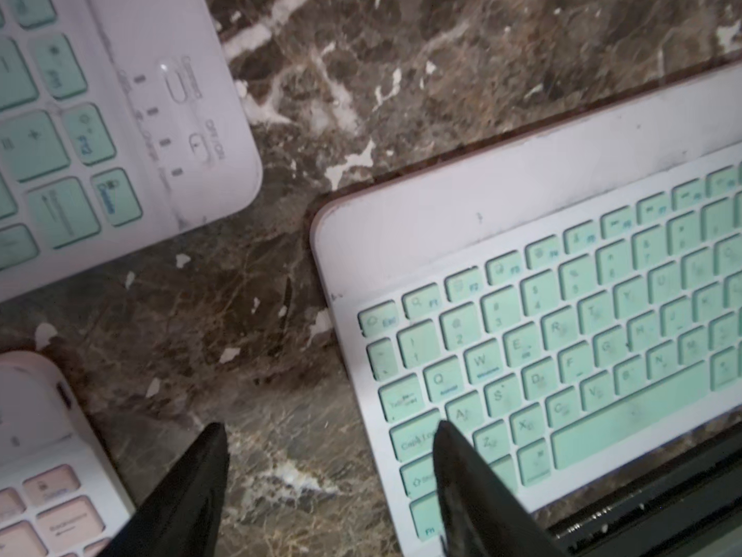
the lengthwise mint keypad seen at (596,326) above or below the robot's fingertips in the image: Above.
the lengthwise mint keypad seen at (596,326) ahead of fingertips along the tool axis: 5 cm.
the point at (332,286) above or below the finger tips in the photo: Above.
